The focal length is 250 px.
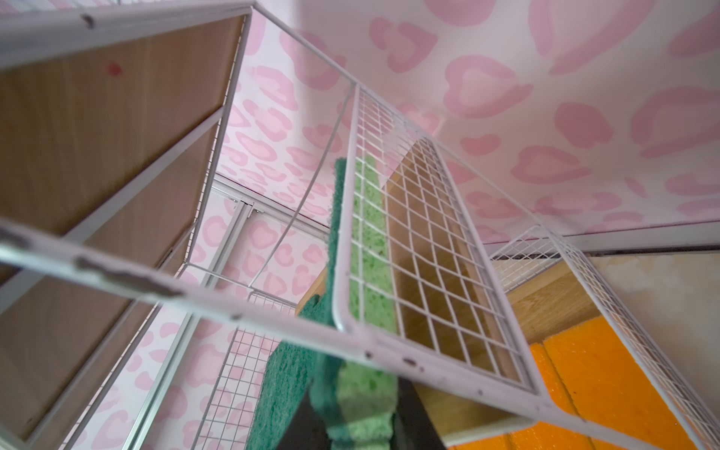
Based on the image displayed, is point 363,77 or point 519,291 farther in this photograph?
point 519,291

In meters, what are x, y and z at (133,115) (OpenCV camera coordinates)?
(-0.093, -0.043, 0.104)

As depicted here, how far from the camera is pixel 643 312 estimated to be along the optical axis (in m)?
0.239

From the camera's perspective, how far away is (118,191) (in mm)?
115

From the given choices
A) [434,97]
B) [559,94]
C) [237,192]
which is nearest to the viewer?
[559,94]

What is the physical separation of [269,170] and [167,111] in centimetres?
38.7

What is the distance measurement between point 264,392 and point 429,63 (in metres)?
0.338

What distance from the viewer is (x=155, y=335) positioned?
556 mm

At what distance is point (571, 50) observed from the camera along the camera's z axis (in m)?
0.162

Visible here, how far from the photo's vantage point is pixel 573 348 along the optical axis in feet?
0.811

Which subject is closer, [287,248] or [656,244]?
[656,244]

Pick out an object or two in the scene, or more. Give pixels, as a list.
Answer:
- dark green sponge (362,413)

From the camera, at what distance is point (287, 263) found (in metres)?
0.692

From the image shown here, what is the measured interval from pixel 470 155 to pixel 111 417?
2.616 feet

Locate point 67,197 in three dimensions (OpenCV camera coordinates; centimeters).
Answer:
(-10.3, -1.0, 8.9)

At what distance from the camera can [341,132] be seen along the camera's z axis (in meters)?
0.323

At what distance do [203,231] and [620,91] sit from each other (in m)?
0.719

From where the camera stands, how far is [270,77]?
0.280 m
